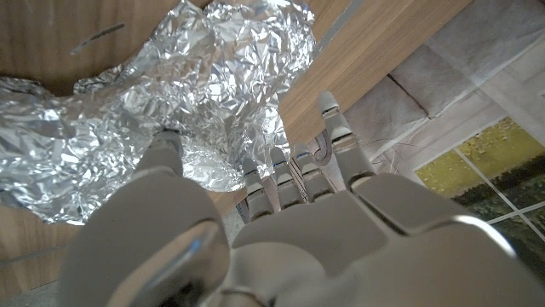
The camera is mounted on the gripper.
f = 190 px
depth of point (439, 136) Roughly 367 millimeters.
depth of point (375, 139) Roughly 444 millimeters.
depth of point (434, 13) Roughly 304 millimeters.
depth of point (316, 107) Roughly 370 millimeters.
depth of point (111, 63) Roughly 135 millimeters.
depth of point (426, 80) Roughly 375 millimeters.
